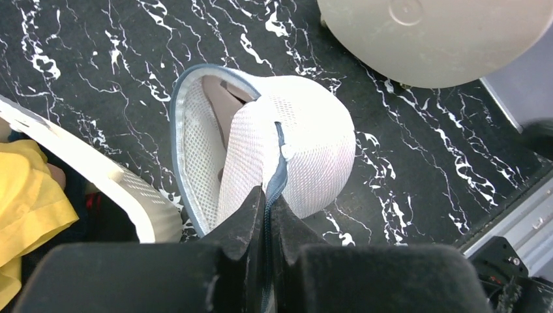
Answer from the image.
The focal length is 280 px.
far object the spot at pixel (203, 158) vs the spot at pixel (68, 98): the spot at pixel (68, 98)
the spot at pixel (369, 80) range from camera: 0.425 meters
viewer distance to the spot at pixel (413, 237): 0.401 meters
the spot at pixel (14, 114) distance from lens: 0.177 meters
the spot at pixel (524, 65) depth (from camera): 0.422 meters
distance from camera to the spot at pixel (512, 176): 0.434 meters
